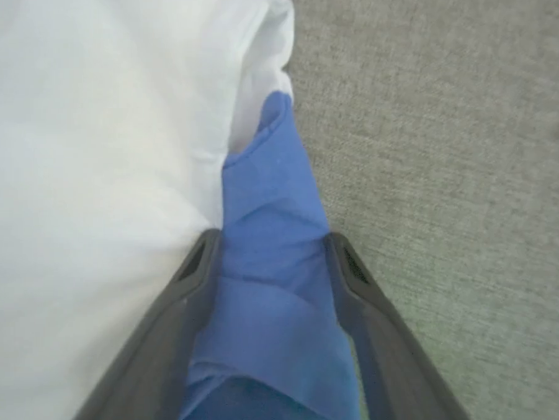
### In this picture, how far from the camera is the point at x=522, y=414? No need to be exact. Write numbers in words.
Eight centimetres

### How far off is the point at x=396, y=58 from whoever took this picture? No need to be exact. Write numbers in words.
Nine centimetres

### How far is it from the point at x=509, y=247 over to the point at x=522, y=414? No need to be exact. Write numbers in words.
Five centimetres

### What depth would a depth sensor at the camera report for the point at x=275, y=243? No need to be exact. Write numbers in words.
Ten centimetres

### Say the depth of the point at x=461, y=312. No need to be exact. Write numbers in words.
Nine centimetres

### If you stretched a string from the point at x=461, y=312 straight to the point at x=275, y=243, how long would it be? No need to be exact. Write numbers in words.
Six centimetres

### Camera distance of the point at x=509, y=247? No need to be exact. Write numbers in words.
Nine centimetres

### The point at x=500, y=64 closer than 20 centimetres to the lens? Reply YES or NO.
YES

